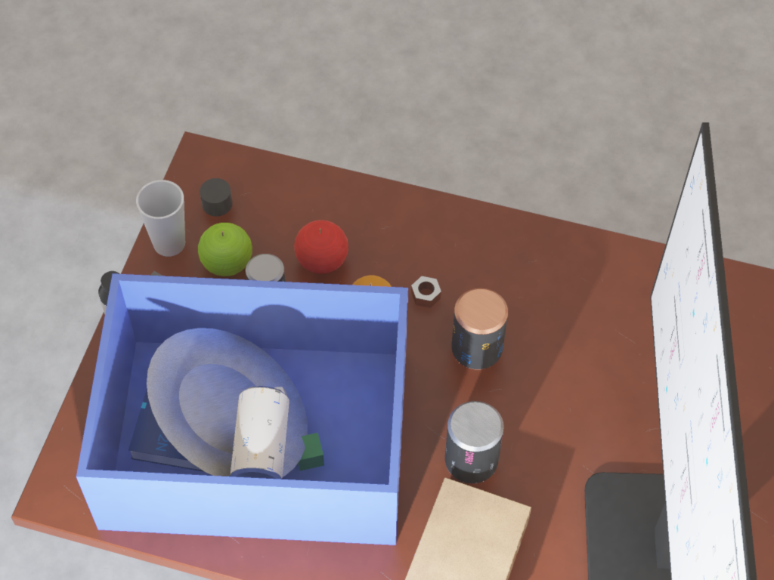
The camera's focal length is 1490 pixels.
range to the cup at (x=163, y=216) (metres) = 2.22
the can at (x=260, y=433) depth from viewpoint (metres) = 1.90
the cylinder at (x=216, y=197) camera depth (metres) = 2.24
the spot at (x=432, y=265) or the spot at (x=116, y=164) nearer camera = spot at (x=432, y=265)
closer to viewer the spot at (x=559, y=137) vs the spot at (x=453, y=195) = spot at (x=453, y=195)
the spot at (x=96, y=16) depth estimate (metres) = 3.33
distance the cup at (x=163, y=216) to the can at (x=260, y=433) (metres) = 0.47
